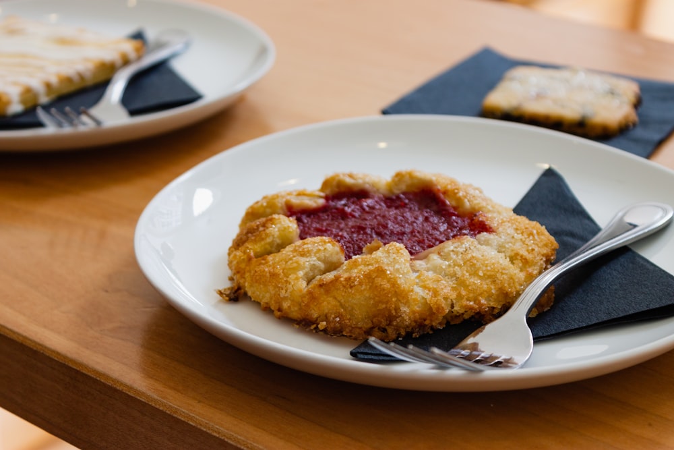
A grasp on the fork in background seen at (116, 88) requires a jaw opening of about 0.9 inches.
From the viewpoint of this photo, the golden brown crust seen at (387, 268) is 16.5 inches away.
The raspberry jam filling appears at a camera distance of 18.1 inches.
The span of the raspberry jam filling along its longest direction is 3.2 inches.
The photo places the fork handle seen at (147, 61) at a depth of 26.7 inches.
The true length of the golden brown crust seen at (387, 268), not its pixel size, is 4.8 inches.
